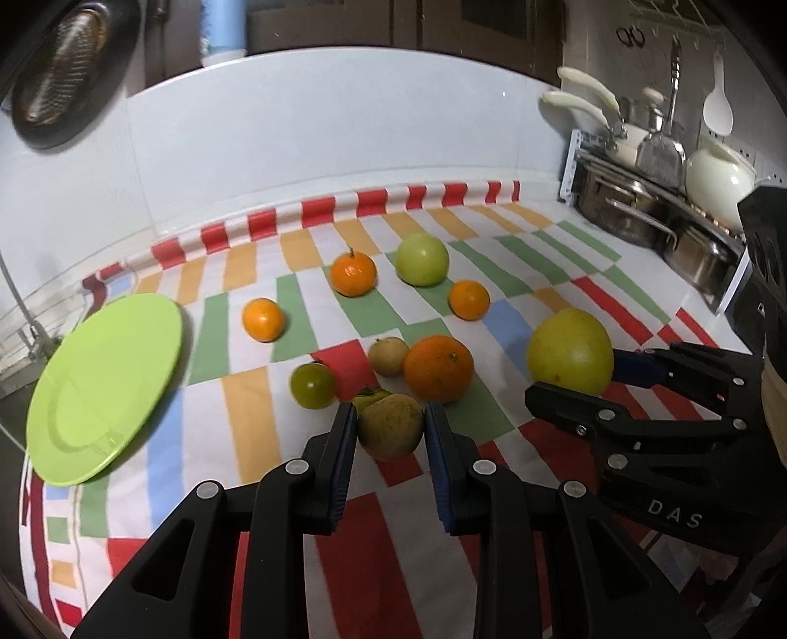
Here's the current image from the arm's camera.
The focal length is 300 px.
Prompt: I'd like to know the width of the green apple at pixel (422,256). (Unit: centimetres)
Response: Around 4.7cm.

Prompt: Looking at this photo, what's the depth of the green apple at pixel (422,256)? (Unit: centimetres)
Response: Around 25.2cm.

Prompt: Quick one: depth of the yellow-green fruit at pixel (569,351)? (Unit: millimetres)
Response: Around 122mm.

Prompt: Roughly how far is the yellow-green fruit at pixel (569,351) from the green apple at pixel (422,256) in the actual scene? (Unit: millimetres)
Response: Around 160mm.

